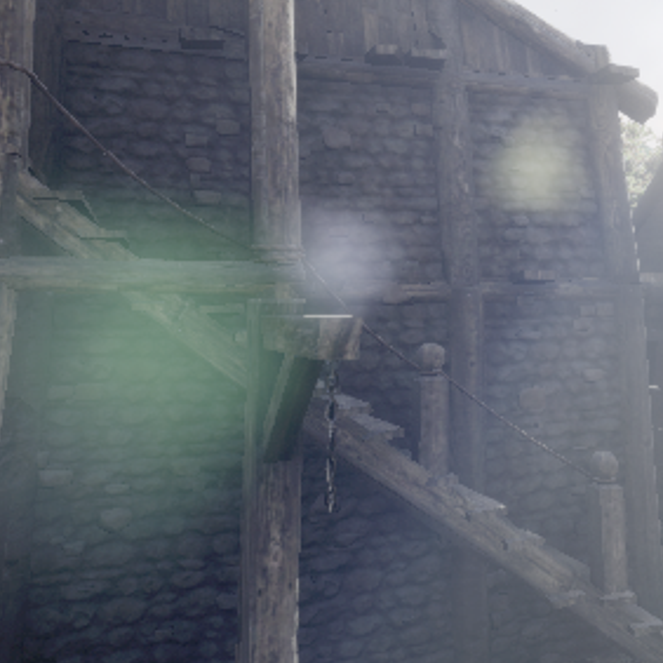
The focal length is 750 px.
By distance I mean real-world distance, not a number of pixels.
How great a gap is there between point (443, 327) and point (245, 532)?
17.4 feet

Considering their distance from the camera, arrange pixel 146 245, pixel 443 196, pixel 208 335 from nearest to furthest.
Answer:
pixel 208 335 → pixel 146 245 → pixel 443 196

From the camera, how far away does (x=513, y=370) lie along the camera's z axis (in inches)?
384

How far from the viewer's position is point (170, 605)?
9.07 m

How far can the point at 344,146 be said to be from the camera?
9408 mm

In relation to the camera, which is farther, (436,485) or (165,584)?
(165,584)

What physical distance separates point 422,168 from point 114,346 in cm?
424

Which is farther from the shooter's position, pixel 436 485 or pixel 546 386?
pixel 546 386

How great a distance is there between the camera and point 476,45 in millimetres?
9821

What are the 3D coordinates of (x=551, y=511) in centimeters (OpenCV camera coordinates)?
(292, 228, 999)

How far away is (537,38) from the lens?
985cm

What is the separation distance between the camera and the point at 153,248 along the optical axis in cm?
901

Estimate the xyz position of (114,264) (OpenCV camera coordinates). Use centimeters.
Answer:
(-179, -63, 675)

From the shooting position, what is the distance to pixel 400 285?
9.44 m

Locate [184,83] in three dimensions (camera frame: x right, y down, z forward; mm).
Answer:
(-1725, -3025, 9063)

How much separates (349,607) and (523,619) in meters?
2.29

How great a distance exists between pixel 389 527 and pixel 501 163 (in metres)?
4.84

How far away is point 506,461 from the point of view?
9753 mm

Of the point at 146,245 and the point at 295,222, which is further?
the point at 146,245

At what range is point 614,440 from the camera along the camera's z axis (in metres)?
10.1

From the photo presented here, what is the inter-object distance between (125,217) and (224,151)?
135cm

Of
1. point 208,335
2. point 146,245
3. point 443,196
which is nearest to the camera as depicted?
point 208,335

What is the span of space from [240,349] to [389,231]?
327 centimetres
